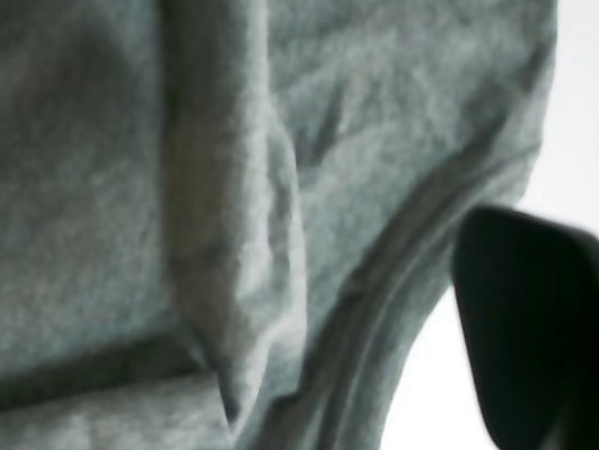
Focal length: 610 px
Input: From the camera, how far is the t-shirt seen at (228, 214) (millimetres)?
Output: approx. 183 mm
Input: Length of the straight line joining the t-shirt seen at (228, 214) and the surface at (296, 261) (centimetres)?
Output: approx. 2.8 cm
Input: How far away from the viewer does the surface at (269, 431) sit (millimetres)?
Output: approx. 200 mm
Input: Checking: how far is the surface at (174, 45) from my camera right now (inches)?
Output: approx. 7.3 in
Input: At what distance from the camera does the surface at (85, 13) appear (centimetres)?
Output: approx. 17.6 cm
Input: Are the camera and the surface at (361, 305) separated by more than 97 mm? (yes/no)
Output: yes
